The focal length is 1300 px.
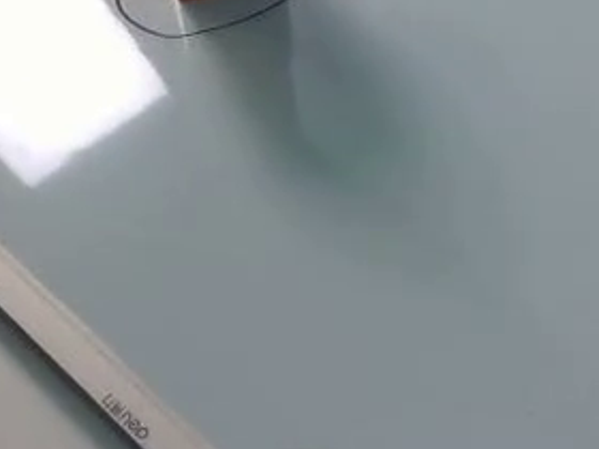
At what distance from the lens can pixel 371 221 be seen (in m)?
0.478

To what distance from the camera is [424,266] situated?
463 millimetres

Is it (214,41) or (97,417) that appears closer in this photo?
(97,417)

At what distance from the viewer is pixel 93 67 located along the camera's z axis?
538mm

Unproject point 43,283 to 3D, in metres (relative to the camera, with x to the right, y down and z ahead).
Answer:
(-0.092, 0.021, 0.465)

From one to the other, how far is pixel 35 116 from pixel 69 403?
138 mm

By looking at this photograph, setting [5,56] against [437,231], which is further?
[5,56]

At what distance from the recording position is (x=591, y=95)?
51.5cm

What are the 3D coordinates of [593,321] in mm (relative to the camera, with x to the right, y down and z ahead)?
(99, 33, 445)

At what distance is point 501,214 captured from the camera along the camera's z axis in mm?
478

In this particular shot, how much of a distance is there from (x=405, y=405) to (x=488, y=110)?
14.0 cm

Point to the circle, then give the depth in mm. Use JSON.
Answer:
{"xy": [142, 13], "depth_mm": 558}

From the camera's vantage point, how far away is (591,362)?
43.5 centimetres

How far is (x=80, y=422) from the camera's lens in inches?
16.94

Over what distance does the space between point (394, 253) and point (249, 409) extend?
0.269 ft

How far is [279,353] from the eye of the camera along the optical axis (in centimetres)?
44.2

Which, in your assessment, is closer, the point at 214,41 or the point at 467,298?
the point at 467,298

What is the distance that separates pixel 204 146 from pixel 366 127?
2.52 inches
